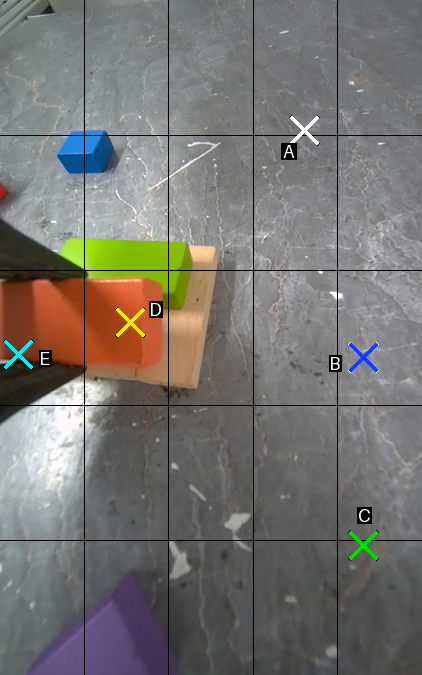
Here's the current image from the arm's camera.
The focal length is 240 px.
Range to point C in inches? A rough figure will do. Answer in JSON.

{"result_in": 3}

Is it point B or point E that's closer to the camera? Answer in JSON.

{"result": "point E"}

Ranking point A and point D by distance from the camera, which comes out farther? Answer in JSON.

{"result": "point A"}

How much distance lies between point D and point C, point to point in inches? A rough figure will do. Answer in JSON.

{"result_in": 4}

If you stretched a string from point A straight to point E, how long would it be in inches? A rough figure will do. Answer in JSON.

{"result_in": 9}

